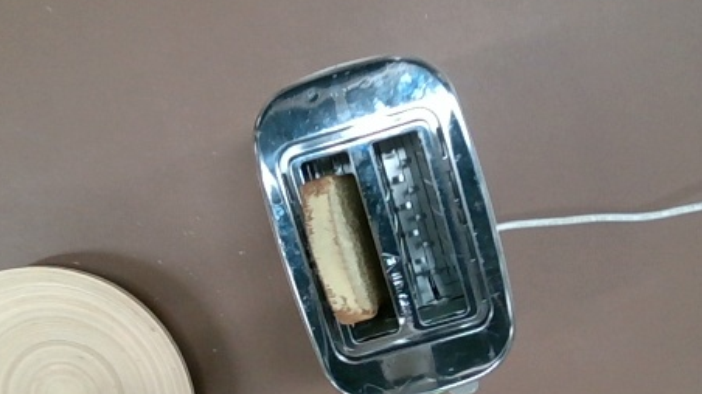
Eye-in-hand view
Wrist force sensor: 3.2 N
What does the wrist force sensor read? The wrist force sensor reads 3.2 N.
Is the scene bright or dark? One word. Bright
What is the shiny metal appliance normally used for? It is normally used for toasting slices of bread.
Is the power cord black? No, the power cord is white.
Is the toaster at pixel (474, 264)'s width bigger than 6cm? yes
